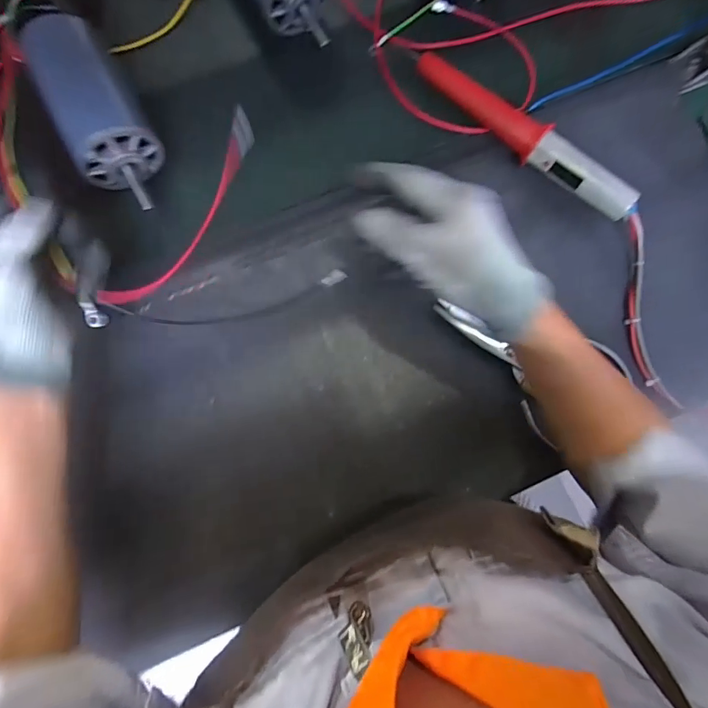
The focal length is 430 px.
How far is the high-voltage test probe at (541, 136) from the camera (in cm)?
43.6
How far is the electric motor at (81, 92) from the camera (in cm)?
40.8
